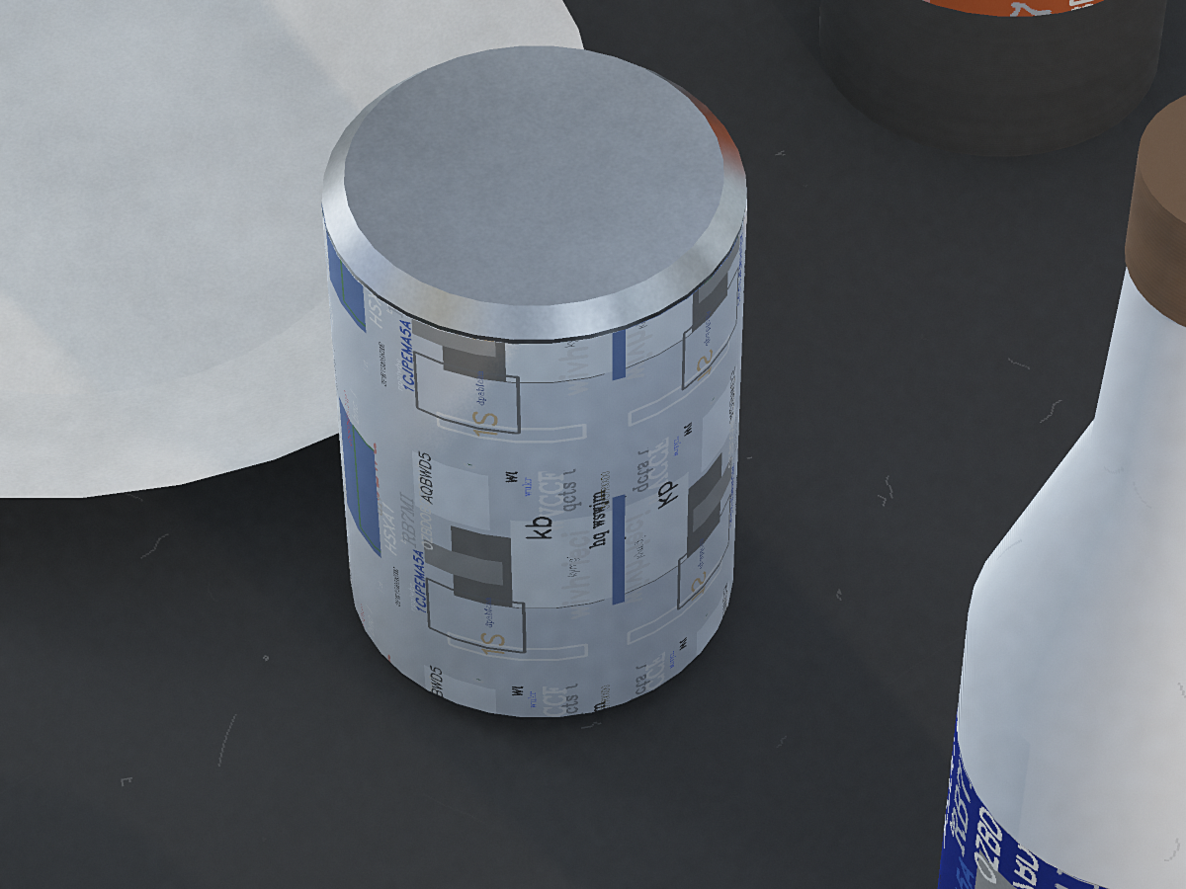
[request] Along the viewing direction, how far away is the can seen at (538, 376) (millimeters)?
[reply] I'd estimate 634 millimeters.
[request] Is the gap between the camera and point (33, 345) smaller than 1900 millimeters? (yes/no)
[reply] yes
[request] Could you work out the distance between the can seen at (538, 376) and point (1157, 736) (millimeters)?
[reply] The distance is about 155 millimeters.
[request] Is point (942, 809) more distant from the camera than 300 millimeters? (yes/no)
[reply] yes
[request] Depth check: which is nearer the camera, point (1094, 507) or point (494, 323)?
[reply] The closer one is point (1094, 507).
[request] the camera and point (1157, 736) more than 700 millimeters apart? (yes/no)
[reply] no
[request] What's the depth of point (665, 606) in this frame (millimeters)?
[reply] Approximately 691 millimeters.
